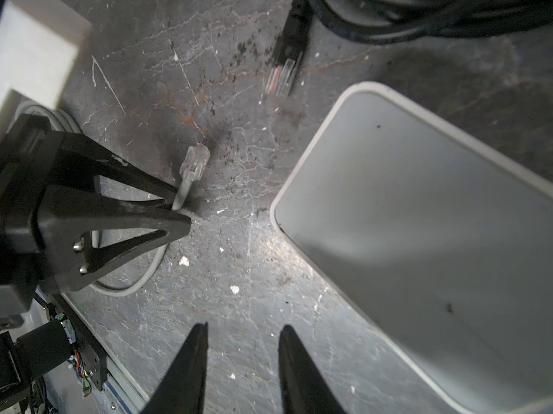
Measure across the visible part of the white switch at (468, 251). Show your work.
Real size ≈ 7.2 cm
Opposite edges: (404, 360), (520, 165)
Size in the image = sqrt((520 - 404)^2 + (360 - 165)^2) = 227 px
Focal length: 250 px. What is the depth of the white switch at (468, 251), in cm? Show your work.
Distance from the camera = focal length * real size / size in the image = 250 * 7.2 / 227 = 7.9 cm
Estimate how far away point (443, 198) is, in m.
0.078
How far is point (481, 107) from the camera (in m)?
0.085
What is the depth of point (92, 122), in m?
0.248
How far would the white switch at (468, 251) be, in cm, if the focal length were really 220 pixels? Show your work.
Distance from the camera = focal length * real size / size in the image = 220 * 7.2 / 227 = 7.0 cm
